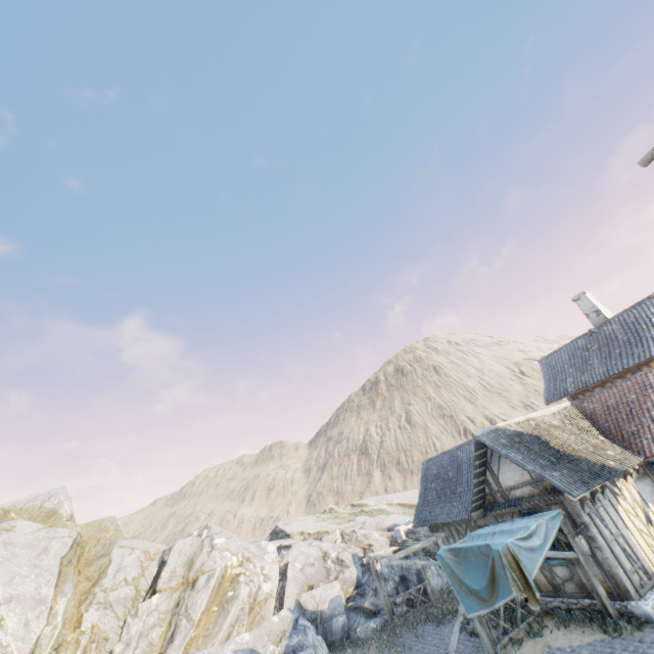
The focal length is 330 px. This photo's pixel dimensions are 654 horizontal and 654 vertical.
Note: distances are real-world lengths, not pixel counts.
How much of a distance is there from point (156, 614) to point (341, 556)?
11.0 metres

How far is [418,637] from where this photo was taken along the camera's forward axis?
13.9 m

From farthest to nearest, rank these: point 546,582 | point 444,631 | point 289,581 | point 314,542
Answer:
point 314,542 → point 289,581 → point 444,631 → point 546,582

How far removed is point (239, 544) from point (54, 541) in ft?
33.4

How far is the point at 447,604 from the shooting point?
15617 millimetres

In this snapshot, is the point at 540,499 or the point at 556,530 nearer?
the point at 556,530

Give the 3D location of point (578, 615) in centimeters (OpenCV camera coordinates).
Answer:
(830, 952, 1078)

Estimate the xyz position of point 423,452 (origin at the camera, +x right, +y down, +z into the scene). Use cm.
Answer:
(2073, 2687, 7019)

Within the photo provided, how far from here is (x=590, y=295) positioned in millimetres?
21609

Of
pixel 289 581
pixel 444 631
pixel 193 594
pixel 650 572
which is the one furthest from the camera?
pixel 289 581

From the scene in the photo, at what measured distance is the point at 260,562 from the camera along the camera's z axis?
778 inches

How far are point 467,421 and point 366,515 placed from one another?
46766 millimetres

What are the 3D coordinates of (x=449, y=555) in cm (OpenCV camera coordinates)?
(438, 820, 1174)

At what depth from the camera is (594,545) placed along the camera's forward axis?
1081 cm

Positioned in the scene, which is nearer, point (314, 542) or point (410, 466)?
point (314, 542)

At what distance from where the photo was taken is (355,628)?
1659cm

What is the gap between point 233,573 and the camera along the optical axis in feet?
62.0

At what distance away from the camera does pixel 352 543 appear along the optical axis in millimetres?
24469

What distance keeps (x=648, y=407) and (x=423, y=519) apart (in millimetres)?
11787

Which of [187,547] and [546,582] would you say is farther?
[187,547]

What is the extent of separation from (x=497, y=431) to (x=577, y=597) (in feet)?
18.9

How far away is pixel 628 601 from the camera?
10086 millimetres

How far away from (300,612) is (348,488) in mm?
60981
